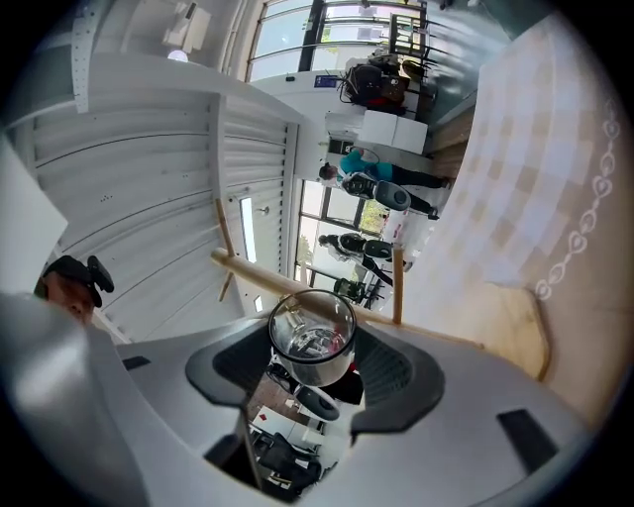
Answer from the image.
**Say whether the point at [381, 296] is located less than 1 meter from the camera that shot this. Yes or no?**
No

**Find the distance between the point at [387, 320] and the camera.**
About 0.12 meters

**Give me the direct distance from the point at [191, 202] to the point at [359, 294].**
About 3.97 meters

